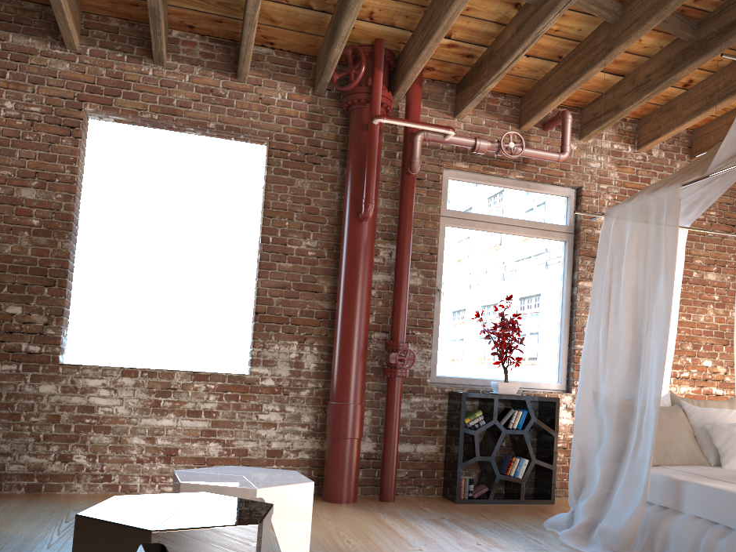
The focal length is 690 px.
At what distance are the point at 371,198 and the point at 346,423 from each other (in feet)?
5.37

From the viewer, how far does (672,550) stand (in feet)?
11.2

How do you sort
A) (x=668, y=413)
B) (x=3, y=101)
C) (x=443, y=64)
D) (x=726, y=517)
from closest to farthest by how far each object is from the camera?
(x=726, y=517) < (x=668, y=413) < (x=3, y=101) < (x=443, y=64)

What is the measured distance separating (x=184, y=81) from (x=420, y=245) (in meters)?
2.16

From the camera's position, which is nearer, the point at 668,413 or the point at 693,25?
the point at 668,413

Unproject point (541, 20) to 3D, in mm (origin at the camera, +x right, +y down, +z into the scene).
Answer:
(1073, -1582, 4373)

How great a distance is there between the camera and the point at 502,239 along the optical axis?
5.88 meters

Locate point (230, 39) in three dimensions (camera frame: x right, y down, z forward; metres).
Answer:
(-1.03, -1.76, 5.40)

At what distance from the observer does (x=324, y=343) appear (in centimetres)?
532

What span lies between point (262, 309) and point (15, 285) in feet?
5.46

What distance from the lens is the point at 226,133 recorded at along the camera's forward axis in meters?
5.42

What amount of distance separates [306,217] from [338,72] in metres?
1.11

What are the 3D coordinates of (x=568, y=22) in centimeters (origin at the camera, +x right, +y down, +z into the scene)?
(137, -174, 482)

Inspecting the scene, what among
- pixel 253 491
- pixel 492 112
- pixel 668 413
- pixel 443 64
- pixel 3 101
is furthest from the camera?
pixel 492 112

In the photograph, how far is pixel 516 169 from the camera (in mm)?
5886

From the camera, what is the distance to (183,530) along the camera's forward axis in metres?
1.91

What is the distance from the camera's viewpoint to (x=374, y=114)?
513 centimetres

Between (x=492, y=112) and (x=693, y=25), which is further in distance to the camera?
(x=492, y=112)

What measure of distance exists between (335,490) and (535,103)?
3428 millimetres

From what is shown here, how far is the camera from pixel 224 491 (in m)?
2.62

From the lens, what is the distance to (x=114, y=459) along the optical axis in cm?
487

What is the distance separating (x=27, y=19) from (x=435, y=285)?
349 centimetres

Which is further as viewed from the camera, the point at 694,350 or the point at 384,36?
the point at 694,350
